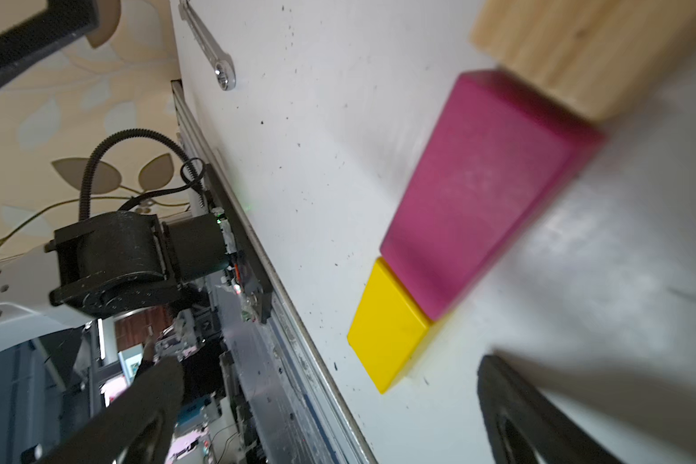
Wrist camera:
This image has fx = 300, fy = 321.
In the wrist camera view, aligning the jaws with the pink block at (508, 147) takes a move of 37mm to the right and 70mm up.
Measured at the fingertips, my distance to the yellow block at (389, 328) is 27mm.
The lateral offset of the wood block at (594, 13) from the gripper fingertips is 42mm to the right.
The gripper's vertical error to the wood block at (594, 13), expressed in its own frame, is 92mm up.
